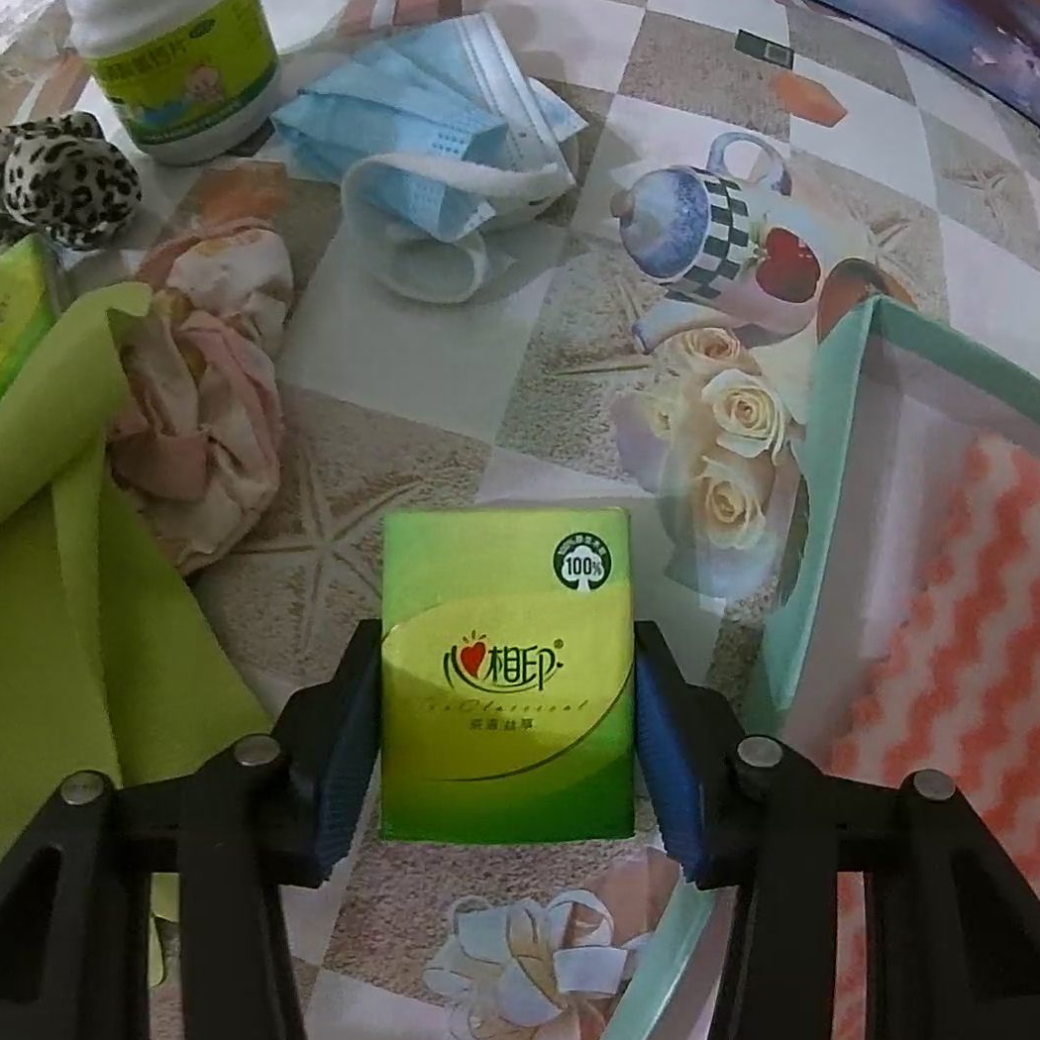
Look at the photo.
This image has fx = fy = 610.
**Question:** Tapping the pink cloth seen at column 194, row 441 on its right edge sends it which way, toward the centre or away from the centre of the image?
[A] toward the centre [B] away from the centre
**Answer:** B

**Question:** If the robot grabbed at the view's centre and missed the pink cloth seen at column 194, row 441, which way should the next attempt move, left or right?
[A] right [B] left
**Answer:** B

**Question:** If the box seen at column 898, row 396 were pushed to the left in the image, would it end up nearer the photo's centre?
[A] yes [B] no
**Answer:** A

